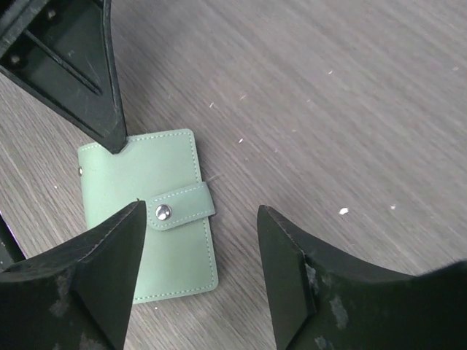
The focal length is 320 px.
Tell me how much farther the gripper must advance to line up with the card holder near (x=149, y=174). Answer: Around 4.6 cm forward.
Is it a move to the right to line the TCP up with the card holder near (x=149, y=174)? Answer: No.
